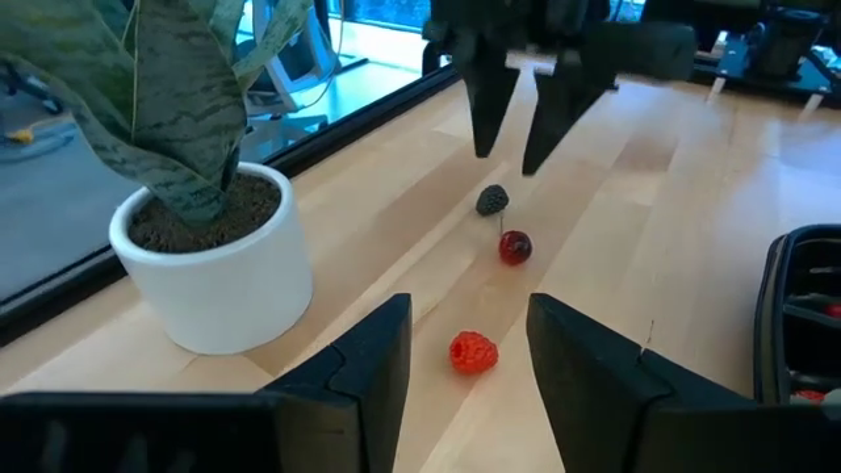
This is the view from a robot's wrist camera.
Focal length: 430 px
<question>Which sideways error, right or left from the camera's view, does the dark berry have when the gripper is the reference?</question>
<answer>right</answer>
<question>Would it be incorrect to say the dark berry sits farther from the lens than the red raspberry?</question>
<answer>no</answer>
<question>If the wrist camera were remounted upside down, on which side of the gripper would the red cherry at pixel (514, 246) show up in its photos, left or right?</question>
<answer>left</answer>
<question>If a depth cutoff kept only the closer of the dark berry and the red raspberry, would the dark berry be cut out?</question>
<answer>yes</answer>
